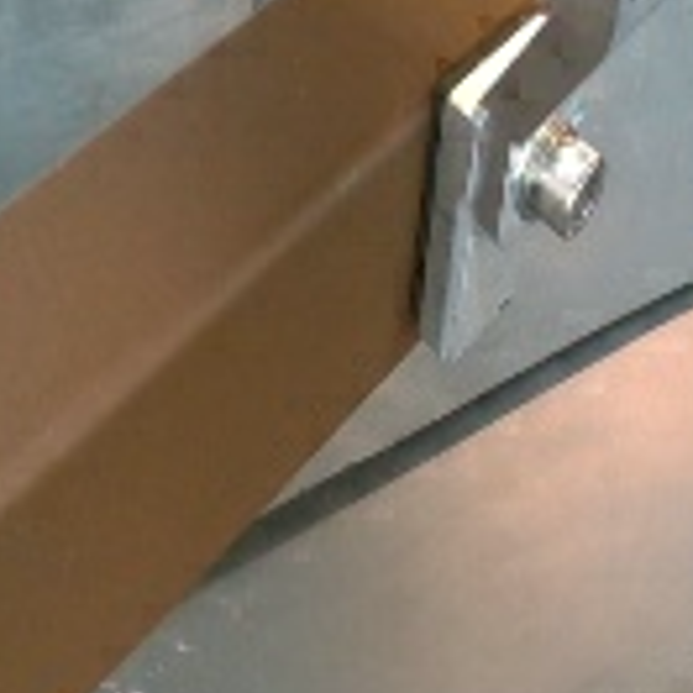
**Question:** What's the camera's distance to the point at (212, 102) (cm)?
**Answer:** 12.8 cm

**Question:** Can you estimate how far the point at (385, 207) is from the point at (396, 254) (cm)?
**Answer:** 1.0 cm

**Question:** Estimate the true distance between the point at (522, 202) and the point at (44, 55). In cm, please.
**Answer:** 20.3 cm

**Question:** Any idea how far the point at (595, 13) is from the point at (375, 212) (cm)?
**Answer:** 3.9 cm

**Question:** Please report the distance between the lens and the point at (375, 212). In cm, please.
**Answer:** 12.9 cm

